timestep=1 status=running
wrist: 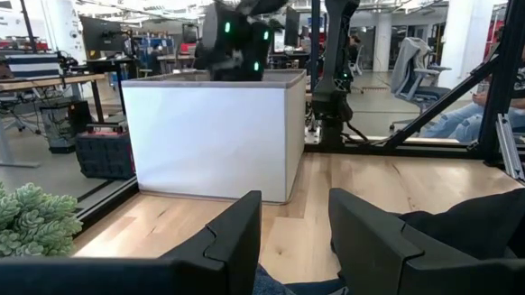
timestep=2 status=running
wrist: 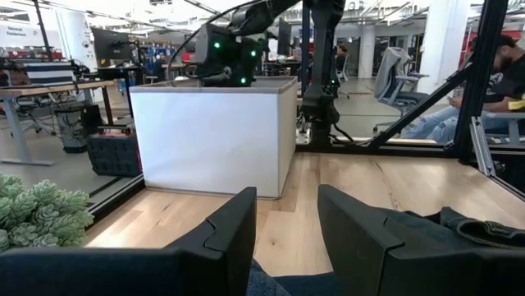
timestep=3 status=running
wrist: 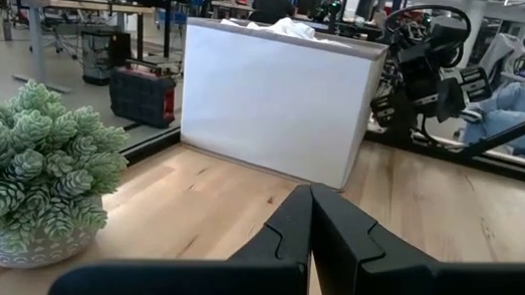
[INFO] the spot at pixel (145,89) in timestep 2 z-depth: 48.3 cm.
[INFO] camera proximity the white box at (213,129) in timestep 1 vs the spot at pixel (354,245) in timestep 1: The spot at pixel (354,245) in timestep 1.
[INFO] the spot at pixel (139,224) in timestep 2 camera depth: 44.1 cm.
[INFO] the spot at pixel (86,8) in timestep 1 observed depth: 449.7 cm.
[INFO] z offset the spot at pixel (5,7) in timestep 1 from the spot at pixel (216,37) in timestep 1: 335.0 cm.
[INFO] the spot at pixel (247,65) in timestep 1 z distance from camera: 53.9 cm.
